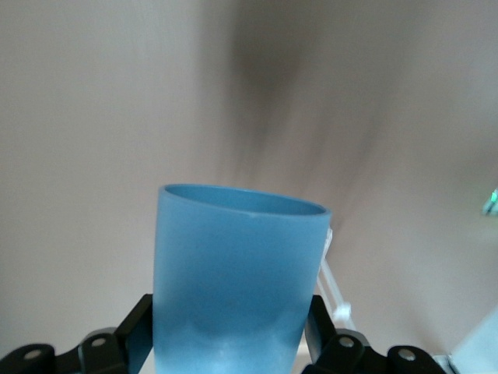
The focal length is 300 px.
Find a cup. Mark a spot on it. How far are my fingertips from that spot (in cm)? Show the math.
Where the fingertips would meet: pixel (232, 304), depth ~ 16.4 cm
Cup: pixel (237, 257), depth ~ 10.4 cm
Forward = object depth - fingertip depth = 10.4 - 16.4 = -6.0 cm
Right of the fingertips ~ 0.6 cm
Down from the fingertips ~ -3.9 cm
Straight-line distance = sqrt(forward**2 + right**2 + down**2) = sqrt((-6.0)**2 + 0.6**2 + (-3.9)**2) = 7.2 cm
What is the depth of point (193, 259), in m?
0.108
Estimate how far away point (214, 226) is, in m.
0.102
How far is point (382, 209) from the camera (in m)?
0.507
